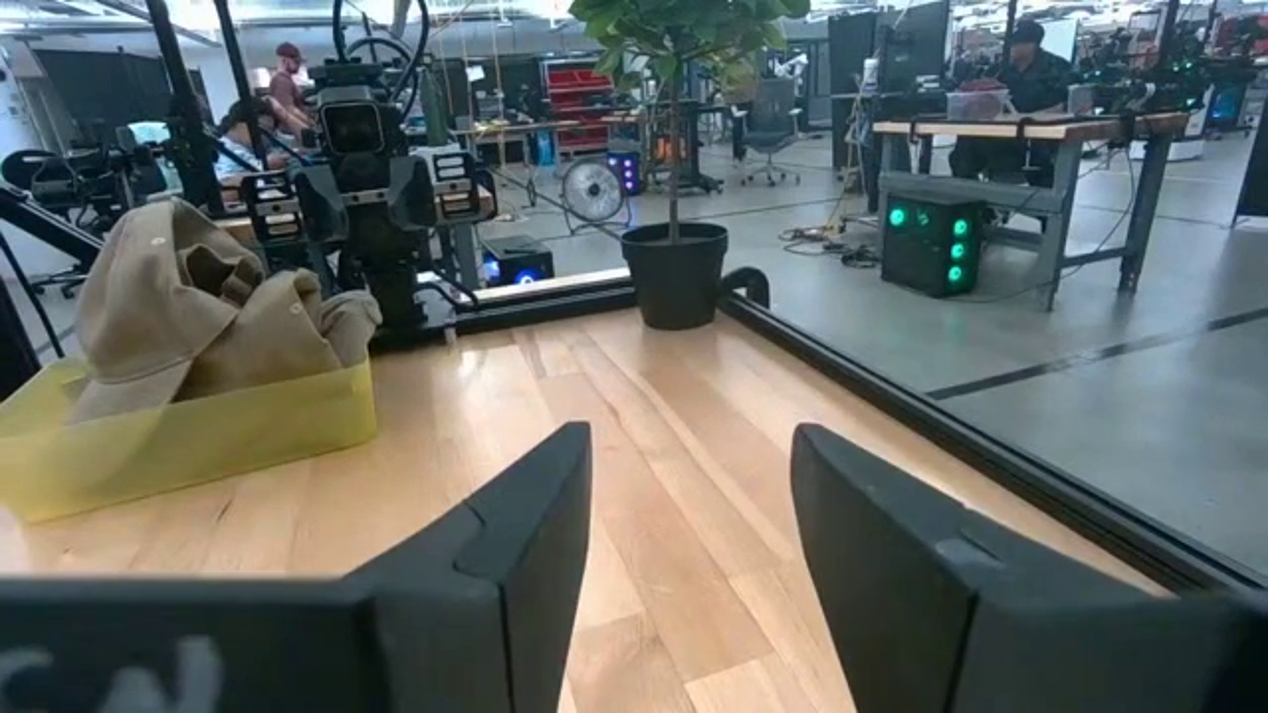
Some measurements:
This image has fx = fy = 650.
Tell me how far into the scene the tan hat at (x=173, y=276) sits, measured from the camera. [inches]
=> Somewhere near 17.8 inches.
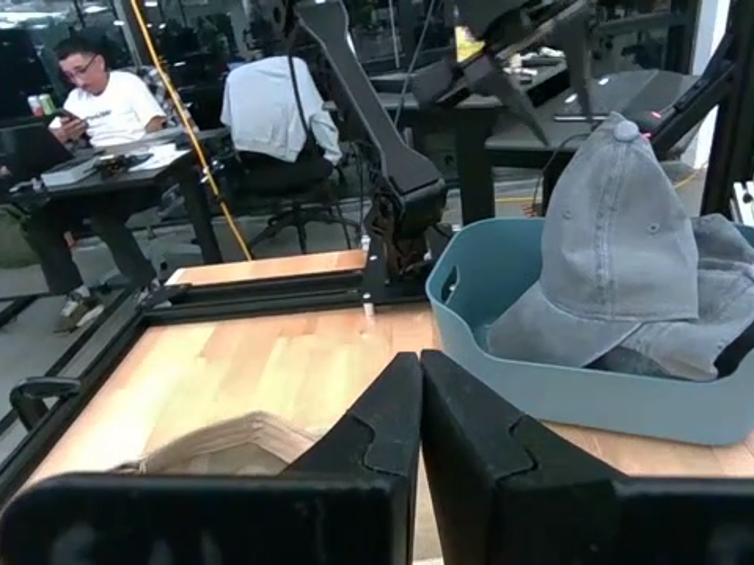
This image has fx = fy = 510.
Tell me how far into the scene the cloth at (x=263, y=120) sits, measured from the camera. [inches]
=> Somewhere near 110.9 inches.
